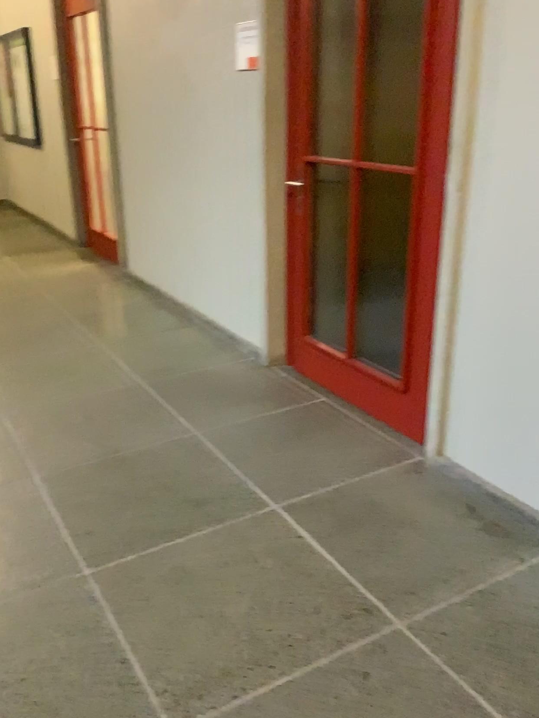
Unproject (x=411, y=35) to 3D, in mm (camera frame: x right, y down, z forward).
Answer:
(797, -1821, 3899)

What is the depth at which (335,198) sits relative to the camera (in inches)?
130

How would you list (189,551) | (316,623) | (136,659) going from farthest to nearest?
1. (189,551)
2. (316,623)
3. (136,659)

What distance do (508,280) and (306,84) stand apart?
149 cm

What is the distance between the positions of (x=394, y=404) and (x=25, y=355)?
2174mm

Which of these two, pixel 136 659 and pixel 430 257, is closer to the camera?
pixel 136 659

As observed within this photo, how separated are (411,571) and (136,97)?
3.92 meters

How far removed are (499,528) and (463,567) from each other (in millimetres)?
275

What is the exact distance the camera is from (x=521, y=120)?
6.90ft

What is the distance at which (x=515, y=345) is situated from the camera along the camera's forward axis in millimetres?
2295

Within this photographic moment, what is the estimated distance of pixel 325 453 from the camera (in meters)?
2.87

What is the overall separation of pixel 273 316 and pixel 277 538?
5.09ft

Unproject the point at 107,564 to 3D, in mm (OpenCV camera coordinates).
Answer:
(-512, 649, 2201)

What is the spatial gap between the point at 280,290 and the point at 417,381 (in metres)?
1.00

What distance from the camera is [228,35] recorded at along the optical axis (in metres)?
3.57

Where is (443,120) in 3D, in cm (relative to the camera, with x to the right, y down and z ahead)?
(62, -85, 246)

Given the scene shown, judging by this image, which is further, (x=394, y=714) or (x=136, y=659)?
(x=136, y=659)

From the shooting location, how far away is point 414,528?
7.80 feet

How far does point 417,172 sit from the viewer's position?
8.57 ft

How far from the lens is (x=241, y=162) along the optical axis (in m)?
3.70

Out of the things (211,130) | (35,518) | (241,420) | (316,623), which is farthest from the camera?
(211,130)

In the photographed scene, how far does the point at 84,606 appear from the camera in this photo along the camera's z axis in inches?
79.6
